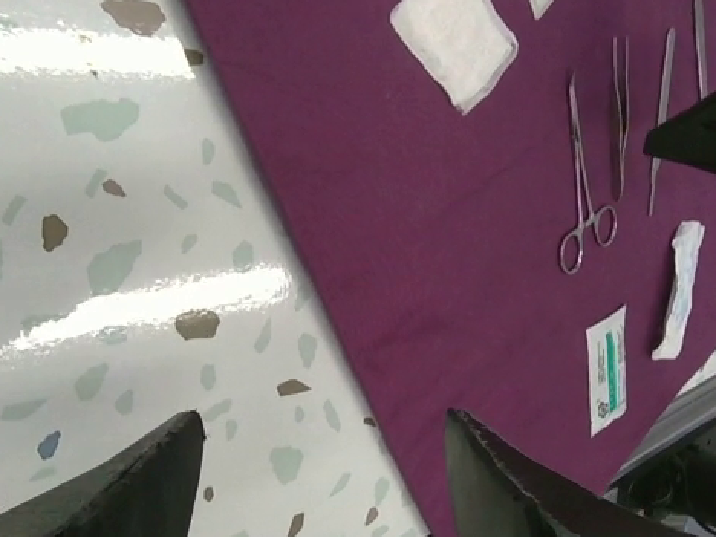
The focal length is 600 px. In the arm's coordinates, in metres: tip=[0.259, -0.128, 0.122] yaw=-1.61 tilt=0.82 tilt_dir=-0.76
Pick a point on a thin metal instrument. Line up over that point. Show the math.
Thin metal instrument: pixel (672, 32)
Spot straight below the gripper: (167, 318)
Offset right in the picture ≈ 0.353 m
Offset up in the picture ≈ 0.148 m
Picture right, in the arm's axes = (cos(yaw), sin(yaw)) = (cos(-1.61), sin(-1.61)) = (-0.039, -0.999)
Picture up, in the arm's axes = (-sin(yaw), cos(yaw)) = (0.999, -0.039)
Move = offset right × picture right + offset up × picture up = 0.353 × (-0.039, -0.999) + 0.148 × (0.999, -0.039) = (0.134, -0.358) m
Target = tip + move = (0.259, -0.128) + (0.134, -0.358) = (0.393, -0.486) m
Distance to move = √(0.134² + (-0.358)²) = 0.382 m
Lined up before moving (within 0.02 m)? 0.382 ≥ 0.02, so no
